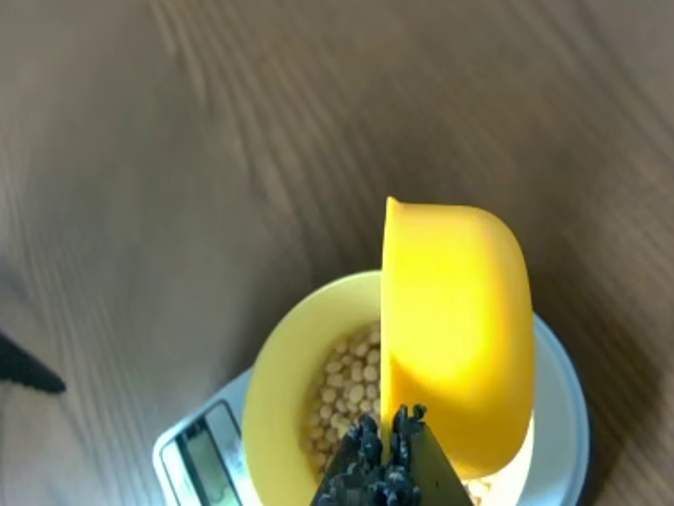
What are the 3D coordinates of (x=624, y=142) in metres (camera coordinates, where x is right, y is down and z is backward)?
(0.155, -0.060, -0.304)

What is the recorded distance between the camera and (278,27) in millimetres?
426

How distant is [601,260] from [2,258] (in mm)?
429

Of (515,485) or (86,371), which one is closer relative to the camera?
(515,485)

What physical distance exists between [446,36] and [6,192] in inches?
14.45

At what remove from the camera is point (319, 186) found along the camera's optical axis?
0.370m

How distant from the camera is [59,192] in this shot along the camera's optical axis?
1.510ft

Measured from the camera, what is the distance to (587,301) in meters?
0.287

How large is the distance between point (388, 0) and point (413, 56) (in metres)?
0.052

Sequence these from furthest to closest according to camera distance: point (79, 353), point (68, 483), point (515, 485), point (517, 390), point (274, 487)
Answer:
point (79, 353)
point (68, 483)
point (274, 487)
point (515, 485)
point (517, 390)

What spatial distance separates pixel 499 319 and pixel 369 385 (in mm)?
160

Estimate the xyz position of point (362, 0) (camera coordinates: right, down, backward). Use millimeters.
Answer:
(18, -174, -404)

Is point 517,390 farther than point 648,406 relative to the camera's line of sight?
No

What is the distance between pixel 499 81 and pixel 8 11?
478mm

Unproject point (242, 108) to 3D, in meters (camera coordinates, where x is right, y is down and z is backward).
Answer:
(-0.066, -0.102, -0.415)

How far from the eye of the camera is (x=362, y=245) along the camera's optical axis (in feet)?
1.131

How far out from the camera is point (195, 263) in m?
0.388

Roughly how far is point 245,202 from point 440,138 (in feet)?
0.438

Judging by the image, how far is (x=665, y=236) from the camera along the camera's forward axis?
0.281m

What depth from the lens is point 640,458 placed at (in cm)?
25.6

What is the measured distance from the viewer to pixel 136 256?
1.344 ft

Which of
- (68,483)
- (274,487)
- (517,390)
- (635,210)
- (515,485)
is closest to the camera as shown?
(517,390)

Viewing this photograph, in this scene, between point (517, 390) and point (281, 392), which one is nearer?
point (517, 390)
